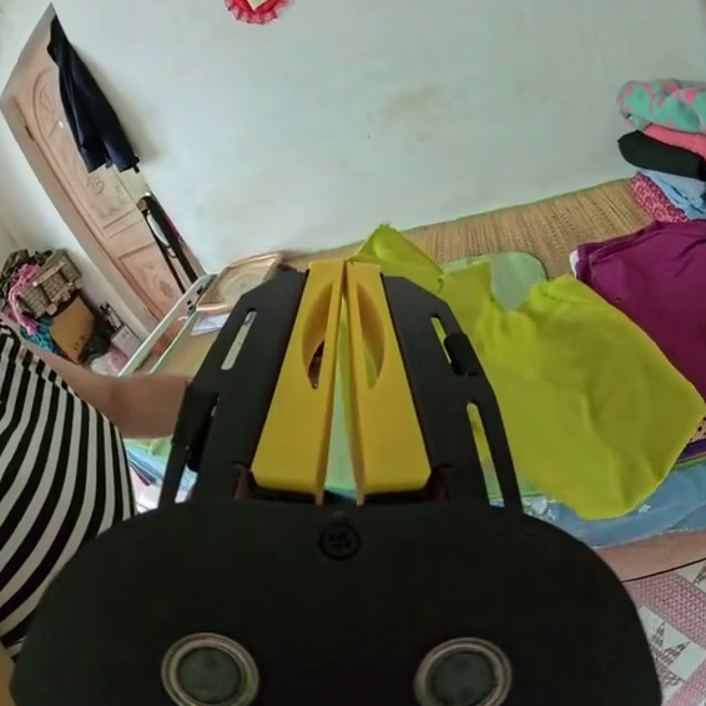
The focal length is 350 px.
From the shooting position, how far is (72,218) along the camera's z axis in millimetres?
2312

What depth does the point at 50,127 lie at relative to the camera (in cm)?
169.8

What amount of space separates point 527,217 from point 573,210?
184 millimetres

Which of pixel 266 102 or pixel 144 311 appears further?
pixel 144 311

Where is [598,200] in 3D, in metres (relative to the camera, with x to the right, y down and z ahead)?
(0.947, -0.522, 1.056)

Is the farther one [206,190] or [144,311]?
[144,311]

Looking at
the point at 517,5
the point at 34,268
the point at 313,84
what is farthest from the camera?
the point at 34,268

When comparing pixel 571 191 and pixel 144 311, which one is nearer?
pixel 571 191

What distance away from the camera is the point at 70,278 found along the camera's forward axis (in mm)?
2616

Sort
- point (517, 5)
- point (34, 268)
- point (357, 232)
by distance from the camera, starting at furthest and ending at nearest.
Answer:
point (34, 268), point (357, 232), point (517, 5)

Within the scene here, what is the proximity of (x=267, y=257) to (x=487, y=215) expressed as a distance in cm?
112.3

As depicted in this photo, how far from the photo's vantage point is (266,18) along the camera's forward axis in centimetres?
91.8

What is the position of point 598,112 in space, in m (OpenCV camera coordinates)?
(0.926, -0.807, 0.890)

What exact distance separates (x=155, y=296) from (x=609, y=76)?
129.40 inches

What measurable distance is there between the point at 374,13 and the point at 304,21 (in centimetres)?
28.1

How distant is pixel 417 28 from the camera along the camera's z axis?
856mm

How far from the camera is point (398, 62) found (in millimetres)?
969

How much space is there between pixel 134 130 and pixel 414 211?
162.3 cm

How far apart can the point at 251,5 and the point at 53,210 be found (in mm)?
2667

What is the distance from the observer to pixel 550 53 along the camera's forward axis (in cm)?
79.3

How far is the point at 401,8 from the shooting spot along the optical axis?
812 mm

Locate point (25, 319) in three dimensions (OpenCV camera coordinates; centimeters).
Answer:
(-292.6, -11.6, 230.0)

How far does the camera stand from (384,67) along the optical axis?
994 millimetres
